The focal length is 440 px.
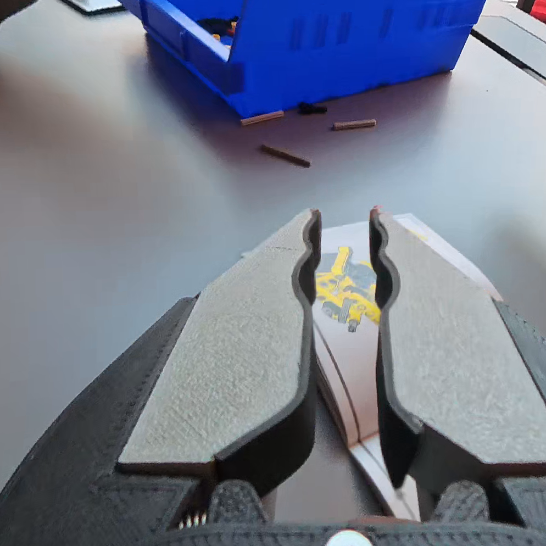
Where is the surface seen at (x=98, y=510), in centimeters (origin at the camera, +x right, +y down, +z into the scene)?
(-2.2, 3.1, 6.4)

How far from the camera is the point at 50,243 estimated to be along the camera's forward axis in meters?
0.26

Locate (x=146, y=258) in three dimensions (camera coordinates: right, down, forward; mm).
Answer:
(-64, -10, 253)

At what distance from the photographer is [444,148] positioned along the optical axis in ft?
1.14

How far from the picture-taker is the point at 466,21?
398mm

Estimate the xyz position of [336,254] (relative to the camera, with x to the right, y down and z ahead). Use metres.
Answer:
(0.036, -0.011, 0.234)

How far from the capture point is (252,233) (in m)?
0.27

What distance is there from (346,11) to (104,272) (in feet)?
0.81

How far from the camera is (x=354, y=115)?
0.37 meters

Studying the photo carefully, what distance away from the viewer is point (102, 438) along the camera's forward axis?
0.241 ft

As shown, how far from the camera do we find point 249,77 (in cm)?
32.7

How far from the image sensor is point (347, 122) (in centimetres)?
35.4

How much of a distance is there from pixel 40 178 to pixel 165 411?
0.26 m

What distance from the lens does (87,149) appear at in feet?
1.04
